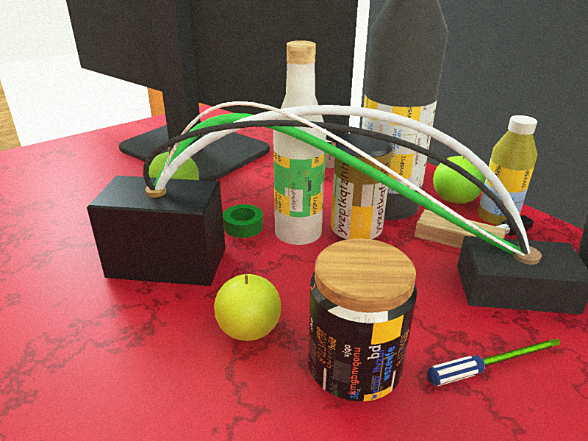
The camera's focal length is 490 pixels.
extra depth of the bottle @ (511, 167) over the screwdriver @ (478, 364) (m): 0.17
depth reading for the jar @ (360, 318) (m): 0.35
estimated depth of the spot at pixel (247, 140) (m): 0.85
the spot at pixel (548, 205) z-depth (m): 1.02
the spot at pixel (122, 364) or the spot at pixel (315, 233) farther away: spot at pixel (315, 233)
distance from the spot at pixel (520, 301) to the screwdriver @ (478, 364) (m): 0.11
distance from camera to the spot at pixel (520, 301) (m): 0.49
